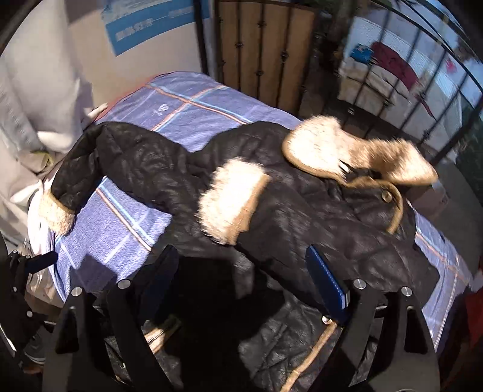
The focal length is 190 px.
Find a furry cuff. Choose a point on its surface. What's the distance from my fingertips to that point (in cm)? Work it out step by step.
Where the fingertips would meet: pixel (241, 248), depth ≈ 12.9 cm
Furry cuff: pixel (228, 204), depth ≈ 20.2 cm
Ahead = object depth − fingertip depth = 20.2 − 12.9 = 7.3 cm
Right of the fingertips ≈ -1.3 cm
Down from the fingertips ≈ -2.8 cm
Distance = √(ahead² + right² + down²) = √(7.3² + (-1.3)² + (-2.8)²) = 7.9 cm
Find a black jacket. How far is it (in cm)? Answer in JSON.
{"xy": [252, 323], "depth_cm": 19.4}
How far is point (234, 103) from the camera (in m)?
0.430
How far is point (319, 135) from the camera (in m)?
0.283
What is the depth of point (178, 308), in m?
0.190
